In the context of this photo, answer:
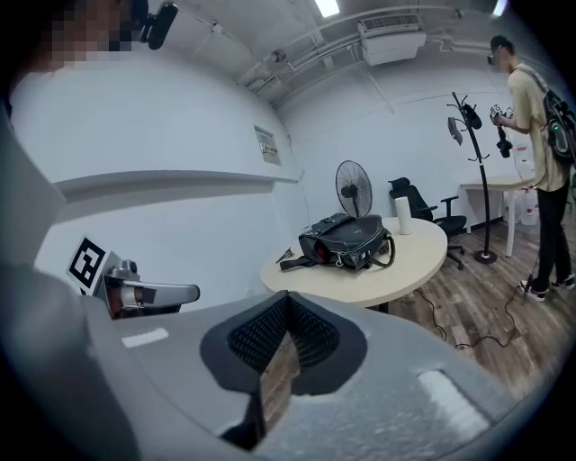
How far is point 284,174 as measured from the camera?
1879 millimetres

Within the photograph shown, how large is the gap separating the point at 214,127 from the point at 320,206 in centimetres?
178.2

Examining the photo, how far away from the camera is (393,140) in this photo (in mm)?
1443

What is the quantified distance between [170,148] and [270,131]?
1546 mm

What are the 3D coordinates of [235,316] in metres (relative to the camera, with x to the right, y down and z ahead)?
(-0.028, 0.050, 0.062)

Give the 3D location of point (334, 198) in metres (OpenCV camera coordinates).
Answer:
(0.720, -0.398, 2.037)

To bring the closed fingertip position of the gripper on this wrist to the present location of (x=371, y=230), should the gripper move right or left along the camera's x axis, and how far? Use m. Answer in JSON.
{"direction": "right", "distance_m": 0.293}

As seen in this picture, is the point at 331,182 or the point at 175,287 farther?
the point at 331,182

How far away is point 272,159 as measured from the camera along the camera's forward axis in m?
1.714

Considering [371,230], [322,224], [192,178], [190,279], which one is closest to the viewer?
[371,230]

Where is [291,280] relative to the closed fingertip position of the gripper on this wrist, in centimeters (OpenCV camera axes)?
(1.8, 16.0, 38.3)

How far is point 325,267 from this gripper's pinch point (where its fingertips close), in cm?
44.3

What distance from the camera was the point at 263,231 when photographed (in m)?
1.496

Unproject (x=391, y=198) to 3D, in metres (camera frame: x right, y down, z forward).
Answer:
(1.439, -0.356, 1.618)

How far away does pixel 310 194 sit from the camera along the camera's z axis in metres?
2.217

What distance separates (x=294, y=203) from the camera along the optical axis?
205.5 cm

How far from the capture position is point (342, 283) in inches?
14.66

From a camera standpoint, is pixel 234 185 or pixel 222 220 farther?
pixel 234 185

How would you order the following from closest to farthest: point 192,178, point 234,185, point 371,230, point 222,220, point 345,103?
point 371,230
point 192,178
point 222,220
point 234,185
point 345,103

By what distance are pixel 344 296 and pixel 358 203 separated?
1.660 metres

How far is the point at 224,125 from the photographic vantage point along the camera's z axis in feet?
3.635

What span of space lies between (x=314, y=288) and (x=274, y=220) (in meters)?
1.352

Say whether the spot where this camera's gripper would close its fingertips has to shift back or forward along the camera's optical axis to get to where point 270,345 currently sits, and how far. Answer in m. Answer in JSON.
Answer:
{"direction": "back", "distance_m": 0.031}

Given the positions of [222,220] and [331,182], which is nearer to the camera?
[222,220]

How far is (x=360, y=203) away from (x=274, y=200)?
1.146 m

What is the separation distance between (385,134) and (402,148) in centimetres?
31.0

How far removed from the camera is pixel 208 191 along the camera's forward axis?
1037 mm
